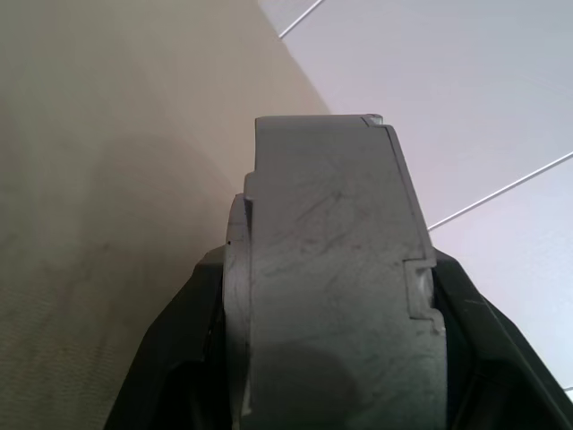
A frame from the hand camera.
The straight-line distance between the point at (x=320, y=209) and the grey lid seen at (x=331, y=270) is 0.5 in.
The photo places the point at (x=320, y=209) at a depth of 2.7 in.
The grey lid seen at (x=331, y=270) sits 2.5 in from the camera.
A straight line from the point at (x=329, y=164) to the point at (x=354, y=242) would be 0.8 in long.
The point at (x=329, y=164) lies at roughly 3.0 in from the camera.
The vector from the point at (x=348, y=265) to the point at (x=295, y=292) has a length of 0.4 in.
